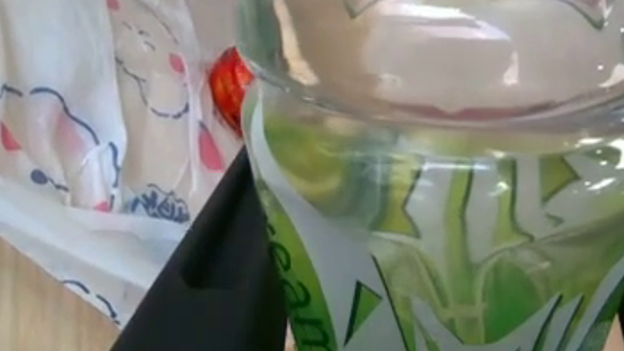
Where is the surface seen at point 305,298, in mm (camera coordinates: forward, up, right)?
(87, -18, -1)

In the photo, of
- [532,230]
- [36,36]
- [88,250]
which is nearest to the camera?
[532,230]

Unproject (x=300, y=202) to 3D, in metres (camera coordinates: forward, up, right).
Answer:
(0.077, -0.003, -0.001)

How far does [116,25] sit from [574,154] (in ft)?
0.963

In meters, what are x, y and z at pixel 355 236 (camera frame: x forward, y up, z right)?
(0.075, -0.008, 0.006)

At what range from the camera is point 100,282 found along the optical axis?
0.230 m

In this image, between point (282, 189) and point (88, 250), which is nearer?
point (282, 189)

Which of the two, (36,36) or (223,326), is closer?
(223,326)

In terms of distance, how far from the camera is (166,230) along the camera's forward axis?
26.9cm

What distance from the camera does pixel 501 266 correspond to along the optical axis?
0.072 metres

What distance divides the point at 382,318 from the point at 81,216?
18.2cm

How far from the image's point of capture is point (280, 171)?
0.078 meters

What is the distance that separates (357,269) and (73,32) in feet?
0.822

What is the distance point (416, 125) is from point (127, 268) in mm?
190

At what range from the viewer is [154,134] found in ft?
1.009

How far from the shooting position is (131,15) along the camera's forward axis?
1.095 feet

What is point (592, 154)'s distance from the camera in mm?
69

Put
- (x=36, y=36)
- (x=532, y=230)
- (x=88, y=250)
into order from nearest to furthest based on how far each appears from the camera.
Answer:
(x=532, y=230), (x=88, y=250), (x=36, y=36)

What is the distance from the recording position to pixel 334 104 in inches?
2.88

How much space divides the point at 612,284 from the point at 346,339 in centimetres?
3.9

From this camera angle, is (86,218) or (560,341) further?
(86,218)

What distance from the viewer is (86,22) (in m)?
0.295
